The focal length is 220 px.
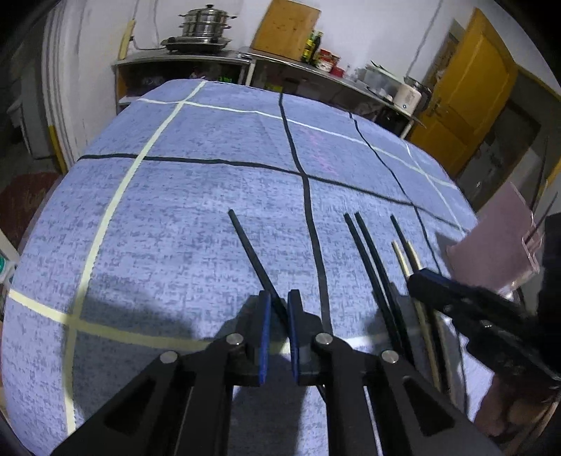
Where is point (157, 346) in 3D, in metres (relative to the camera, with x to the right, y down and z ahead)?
(-0.065, 0.057, 0.094)

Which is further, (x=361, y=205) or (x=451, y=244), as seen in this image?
(x=451, y=244)

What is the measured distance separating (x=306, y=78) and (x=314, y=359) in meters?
1.51

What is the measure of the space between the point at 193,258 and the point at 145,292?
0.04 meters

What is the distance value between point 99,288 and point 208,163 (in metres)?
0.14

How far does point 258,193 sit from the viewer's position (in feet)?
0.59

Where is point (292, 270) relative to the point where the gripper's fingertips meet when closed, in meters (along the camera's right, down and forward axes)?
(0.011, -0.014, 0.017)

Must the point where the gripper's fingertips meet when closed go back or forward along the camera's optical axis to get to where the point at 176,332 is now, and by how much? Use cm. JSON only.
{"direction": "back", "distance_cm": 2.9}

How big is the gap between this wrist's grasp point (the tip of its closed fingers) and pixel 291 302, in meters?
0.03

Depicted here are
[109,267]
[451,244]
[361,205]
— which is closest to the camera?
[109,267]

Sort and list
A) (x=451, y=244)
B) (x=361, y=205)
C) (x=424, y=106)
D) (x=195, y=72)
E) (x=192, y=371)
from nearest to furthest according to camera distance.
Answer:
1. (x=192, y=371)
2. (x=361, y=205)
3. (x=451, y=244)
4. (x=195, y=72)
5. (x=424, y=106)

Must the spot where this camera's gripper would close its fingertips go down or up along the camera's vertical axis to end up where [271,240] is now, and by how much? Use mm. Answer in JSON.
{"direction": "up", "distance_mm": 35}

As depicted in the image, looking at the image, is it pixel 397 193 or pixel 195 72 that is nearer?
pixel 397 193

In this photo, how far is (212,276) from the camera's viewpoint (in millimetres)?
128

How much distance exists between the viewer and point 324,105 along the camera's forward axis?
390mm

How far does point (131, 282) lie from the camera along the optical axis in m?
0.11

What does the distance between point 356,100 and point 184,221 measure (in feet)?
5.08

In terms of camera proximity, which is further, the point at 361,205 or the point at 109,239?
the point at 361,205

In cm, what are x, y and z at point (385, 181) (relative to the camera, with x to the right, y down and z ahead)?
(15.1, -8.2, 26.6)

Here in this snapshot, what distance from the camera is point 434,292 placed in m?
0.11

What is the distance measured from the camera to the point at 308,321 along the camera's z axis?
91 millimetres

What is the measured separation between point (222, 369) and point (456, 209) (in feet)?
1.64

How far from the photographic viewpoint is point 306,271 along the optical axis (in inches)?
5.93

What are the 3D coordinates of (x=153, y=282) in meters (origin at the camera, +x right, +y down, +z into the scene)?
(-0.074, 0.025, 0.113)

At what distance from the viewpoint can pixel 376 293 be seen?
0.516ft

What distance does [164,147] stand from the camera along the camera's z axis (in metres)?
0.18

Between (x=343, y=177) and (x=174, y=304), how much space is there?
0.22 metres
